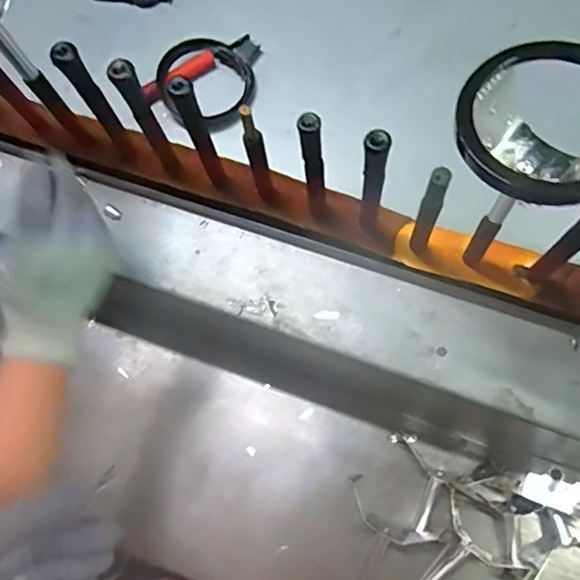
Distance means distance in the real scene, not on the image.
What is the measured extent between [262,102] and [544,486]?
51.3cm

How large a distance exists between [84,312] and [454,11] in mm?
510

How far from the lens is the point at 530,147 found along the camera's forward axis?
0.346 meters

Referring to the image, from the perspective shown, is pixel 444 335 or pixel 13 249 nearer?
pixel 13 249

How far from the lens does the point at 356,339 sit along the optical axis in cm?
50.8

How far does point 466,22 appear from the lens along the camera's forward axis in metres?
0.610

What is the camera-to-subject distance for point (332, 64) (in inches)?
23.65

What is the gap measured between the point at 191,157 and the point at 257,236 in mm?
102

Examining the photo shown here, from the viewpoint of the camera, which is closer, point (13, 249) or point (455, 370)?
point (13, 249)

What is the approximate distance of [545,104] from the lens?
0.432 meters

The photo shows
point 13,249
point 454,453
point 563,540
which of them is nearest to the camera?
point 13,249

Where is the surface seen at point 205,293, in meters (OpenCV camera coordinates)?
(-0.082, 0.004, 0.531)

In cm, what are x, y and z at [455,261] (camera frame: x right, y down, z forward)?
(15.2, -2.6, 50.1)

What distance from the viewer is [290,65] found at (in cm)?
60.3

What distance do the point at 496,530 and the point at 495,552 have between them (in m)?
0.024

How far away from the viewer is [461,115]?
312 mm

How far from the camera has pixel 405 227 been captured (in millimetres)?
509

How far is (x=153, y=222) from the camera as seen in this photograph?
567 mm

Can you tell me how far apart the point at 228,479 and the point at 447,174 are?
1.503 feet

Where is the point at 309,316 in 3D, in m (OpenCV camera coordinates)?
(0.019, 0.026, 0.518)

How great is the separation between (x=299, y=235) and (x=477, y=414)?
12.17 inches

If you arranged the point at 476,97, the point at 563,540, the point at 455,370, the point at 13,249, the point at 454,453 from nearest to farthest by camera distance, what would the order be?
the point at 476,97
the point at 13,249
the point at 455,370
the point at 563,540
the point at 454,453

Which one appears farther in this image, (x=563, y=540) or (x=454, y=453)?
(x=454, y=453)
